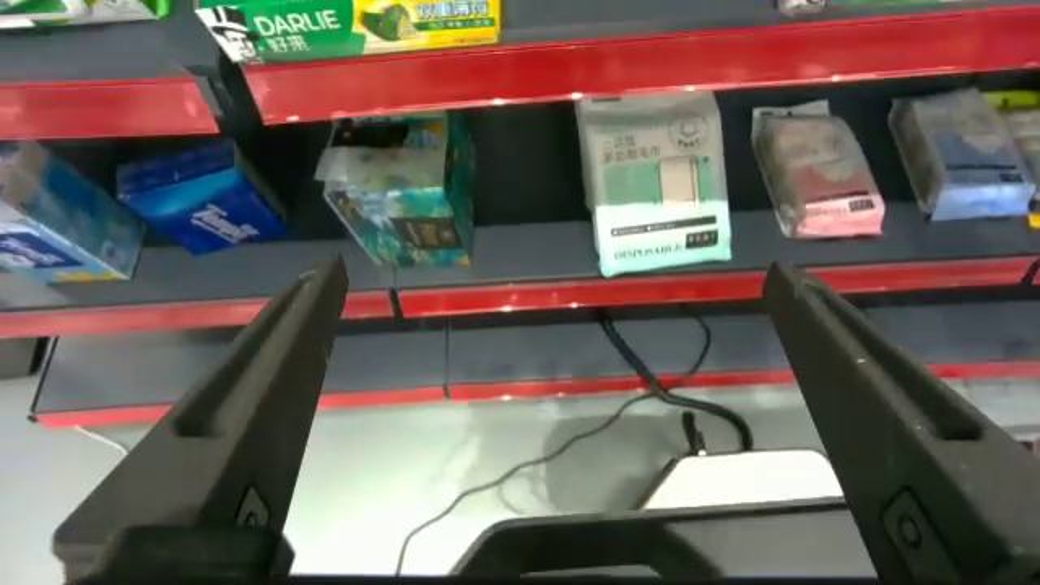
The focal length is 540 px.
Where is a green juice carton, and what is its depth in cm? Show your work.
Position in the image: (268, 31)
Edge pixels: (210, 31), (498, 31)
Size in the image = 498 - 210 = 288 px
True size ≈ 18.3 cm
Depth = focal length × true size / size in the image = 540 × 18.3 / 288 = 34.3 cm
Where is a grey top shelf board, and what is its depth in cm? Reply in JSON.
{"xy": [532, 252], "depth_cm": 73.5}
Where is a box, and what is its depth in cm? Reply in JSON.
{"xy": [70, 233], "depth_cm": 65.9}
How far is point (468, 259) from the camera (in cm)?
71.5
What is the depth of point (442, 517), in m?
1.12
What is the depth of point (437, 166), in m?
0.57
